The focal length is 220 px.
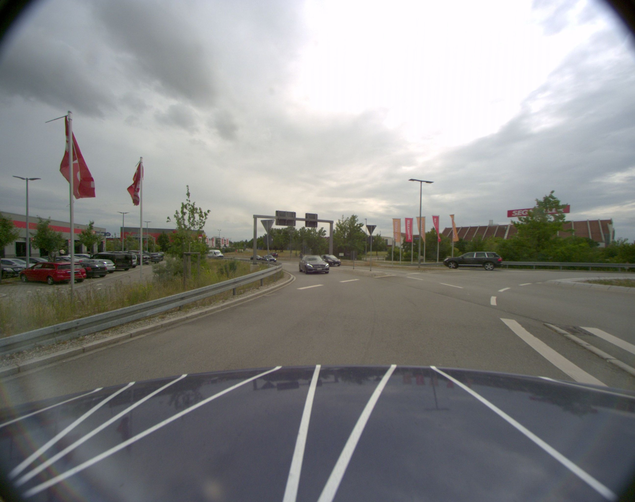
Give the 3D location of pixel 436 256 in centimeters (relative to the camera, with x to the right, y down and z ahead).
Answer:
(3062, 69, 5801)

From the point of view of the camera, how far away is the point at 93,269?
19114 mm

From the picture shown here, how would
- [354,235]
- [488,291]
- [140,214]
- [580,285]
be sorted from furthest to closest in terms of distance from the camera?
[354,235], [140,214], [580,285], [488,291]

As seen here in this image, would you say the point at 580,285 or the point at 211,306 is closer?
the point at 211,306

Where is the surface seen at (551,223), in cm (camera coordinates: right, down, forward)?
(2835, -359, 2713)

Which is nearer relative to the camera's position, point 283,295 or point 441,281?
point 283,295

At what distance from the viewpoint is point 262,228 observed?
38.8ft

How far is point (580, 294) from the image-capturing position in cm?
874

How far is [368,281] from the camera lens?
40.6 ft

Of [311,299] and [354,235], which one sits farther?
[354,235]

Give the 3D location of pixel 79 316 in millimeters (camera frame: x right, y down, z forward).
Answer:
(-5726, 1511, 5323)

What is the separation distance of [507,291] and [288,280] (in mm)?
10262

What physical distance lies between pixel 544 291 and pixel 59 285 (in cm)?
2885

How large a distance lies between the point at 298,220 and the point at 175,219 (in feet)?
75.2

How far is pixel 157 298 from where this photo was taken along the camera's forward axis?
7768 mm

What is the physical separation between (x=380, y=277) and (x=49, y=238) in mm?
29129

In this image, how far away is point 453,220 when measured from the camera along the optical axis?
107 feet

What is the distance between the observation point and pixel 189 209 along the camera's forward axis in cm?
1019

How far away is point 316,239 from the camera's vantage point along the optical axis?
64.2 metres

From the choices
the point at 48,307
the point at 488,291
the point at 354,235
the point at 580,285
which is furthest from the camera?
the point at 354,235

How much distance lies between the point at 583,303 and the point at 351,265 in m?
20.7

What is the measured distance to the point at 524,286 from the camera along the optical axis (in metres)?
10.7

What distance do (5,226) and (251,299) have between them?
69.4 ft
